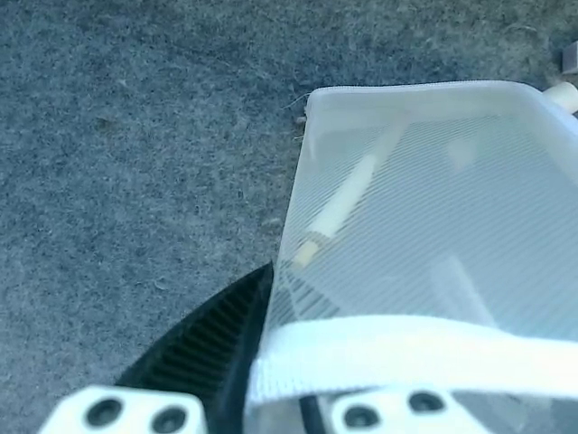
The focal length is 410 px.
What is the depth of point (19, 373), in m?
0.285
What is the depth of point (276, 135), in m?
0.259
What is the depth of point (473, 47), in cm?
24.7
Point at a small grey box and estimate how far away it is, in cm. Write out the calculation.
Position in the image: (571, 51)
Edges: (569, 45), (569, 73)
Span in pixels = 73 − 45 = 28 px
Real span ≈ 1.6 cm
Distance from the camera = focal length × real span / span in pixels = 410 × 1.6 / 28 = 23.4 cm
